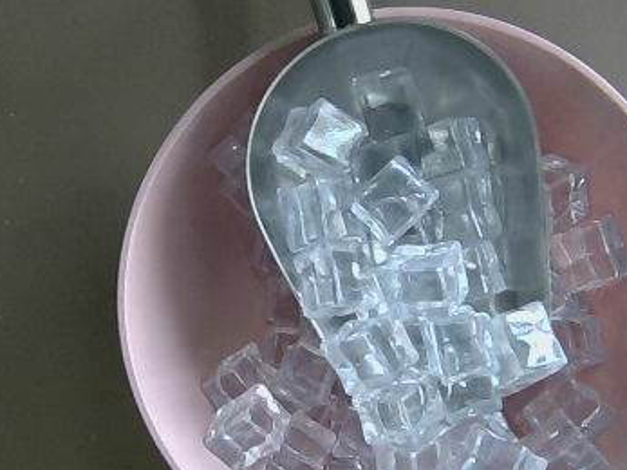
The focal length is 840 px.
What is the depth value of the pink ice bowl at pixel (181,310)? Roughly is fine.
13 inches
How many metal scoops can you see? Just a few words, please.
Just one
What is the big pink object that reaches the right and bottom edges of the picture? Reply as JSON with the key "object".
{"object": "bowl"}
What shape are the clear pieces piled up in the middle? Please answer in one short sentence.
They are roughly cube-shaped.
